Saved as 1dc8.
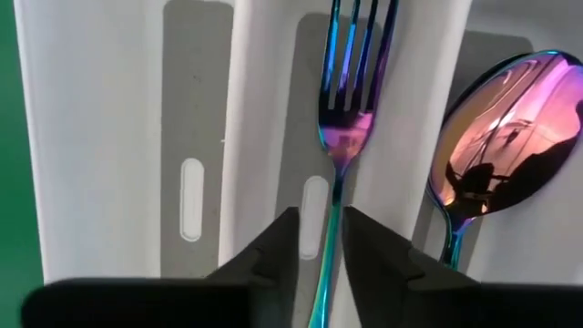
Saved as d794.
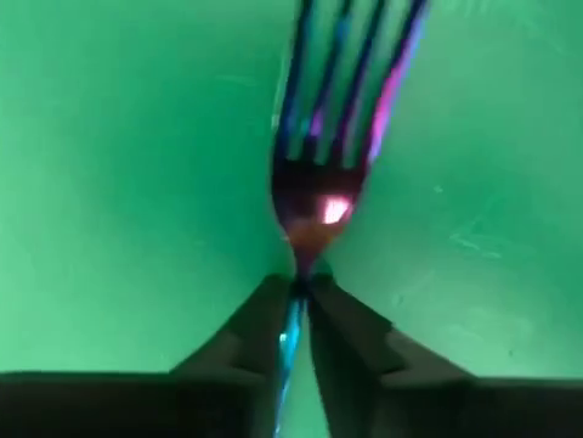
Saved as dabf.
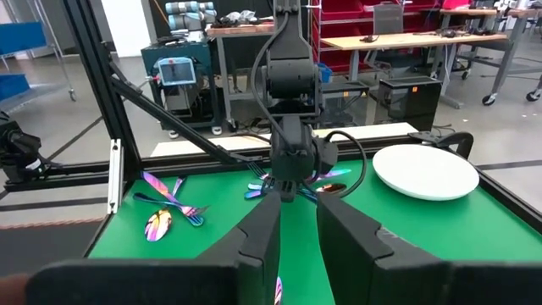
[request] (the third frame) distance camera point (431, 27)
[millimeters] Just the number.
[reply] 3655
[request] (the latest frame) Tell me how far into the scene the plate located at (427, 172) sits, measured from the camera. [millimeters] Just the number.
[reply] 567
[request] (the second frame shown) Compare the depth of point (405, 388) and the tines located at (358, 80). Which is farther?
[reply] tines located at (358, 80)
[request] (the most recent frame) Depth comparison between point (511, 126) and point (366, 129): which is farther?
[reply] point (511, 126)
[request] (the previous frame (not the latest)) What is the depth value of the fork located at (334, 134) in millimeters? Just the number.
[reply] 85
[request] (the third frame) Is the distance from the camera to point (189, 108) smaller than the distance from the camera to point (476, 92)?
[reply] yes
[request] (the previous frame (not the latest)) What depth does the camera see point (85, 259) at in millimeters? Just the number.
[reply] 99
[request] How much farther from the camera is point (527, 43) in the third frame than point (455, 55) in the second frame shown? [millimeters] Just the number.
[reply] 3884
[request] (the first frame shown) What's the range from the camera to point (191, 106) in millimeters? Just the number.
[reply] 128
